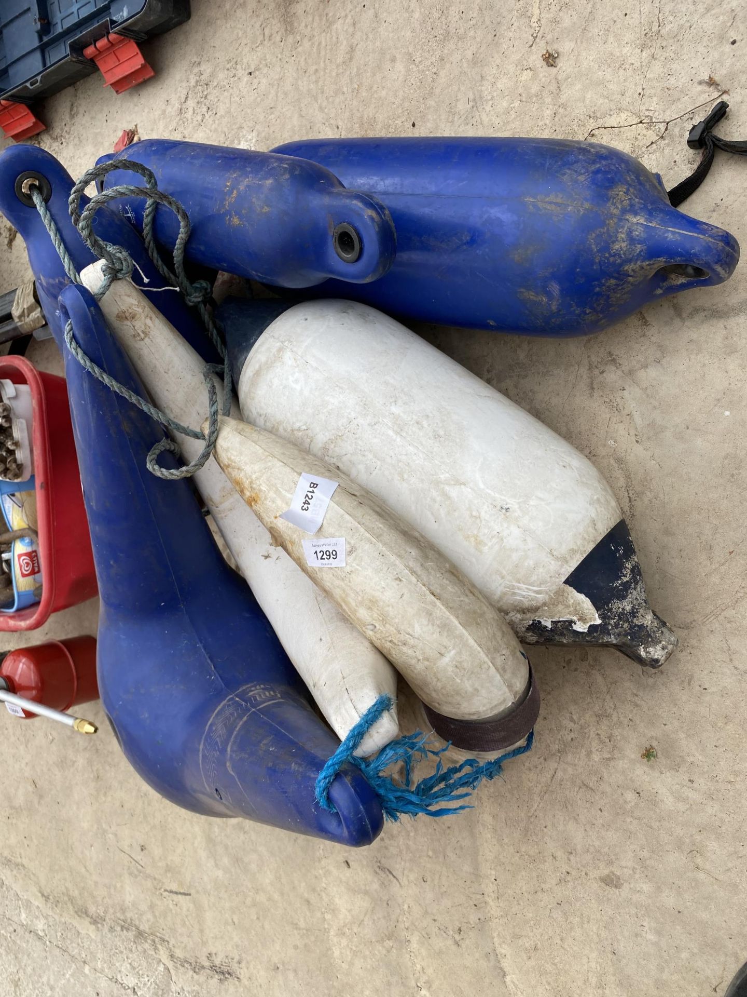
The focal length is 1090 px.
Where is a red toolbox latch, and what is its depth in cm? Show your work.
Location: (119, 62)
Endpoints: (95, 44), (142, 81)
Apparent span = √((142 - 95)² + (81 - 44)²) = 60 px
Real span ≈ 7.7 cm
Distance from the camera = focal length · real span / apparent span = 1090 · 7.7 / 60 = 139.9 cm
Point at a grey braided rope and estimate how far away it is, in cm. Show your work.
Location: (125, 270)
Endpoints: (96, 169), (200, 465)
Apparent span = √((200 - 96)² + (465 - 169)²) = 314 px
Real span ≈ 28.6 cm
Distance from the camera = focal length · real span / apparent span = 1090 · 28.6 / 314 = 99.3 cm
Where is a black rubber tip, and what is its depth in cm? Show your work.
Location: (611, 605)
Endpoints: (592, 551), (637, 663)
Apparent span = √((637 - 592)² + (663 - 551)²) = 121 px
Real span ≈ 10.5 cm
Distance from the camera = focal length · real span / apparent span = 1090 · 10.5 / 121 = 94.6 cm
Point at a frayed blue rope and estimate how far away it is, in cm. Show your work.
Location: (410, 757)
Endpoints: (326, 763), (531, 749)
Apparent span = √((531 - 326)² + (763 - 749)²) = 205 px
Real span ≈ 17.4 cm
Distance from the camera = focal length · real span / apparent span = 1090 · 17.4 / 205 = 92.5 cm
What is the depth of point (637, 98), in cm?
106.1
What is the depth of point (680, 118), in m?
1.039
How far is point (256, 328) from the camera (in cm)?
105.2
